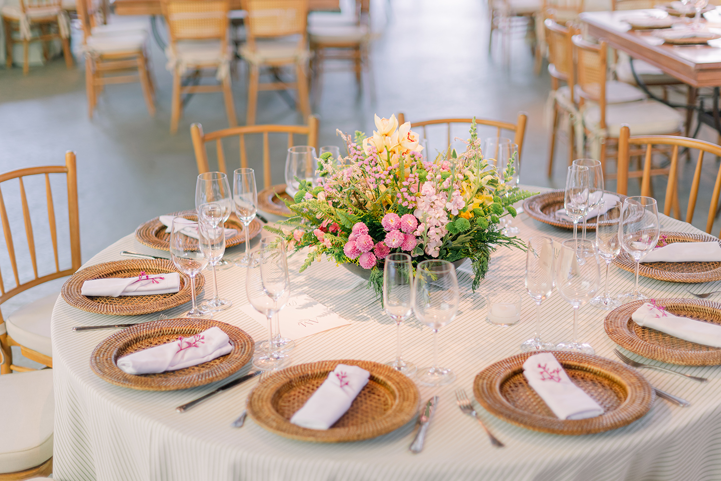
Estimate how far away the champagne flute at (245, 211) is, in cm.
179.8
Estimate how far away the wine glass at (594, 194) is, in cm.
171.7
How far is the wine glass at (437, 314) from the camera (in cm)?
114.9
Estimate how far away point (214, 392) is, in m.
1.216
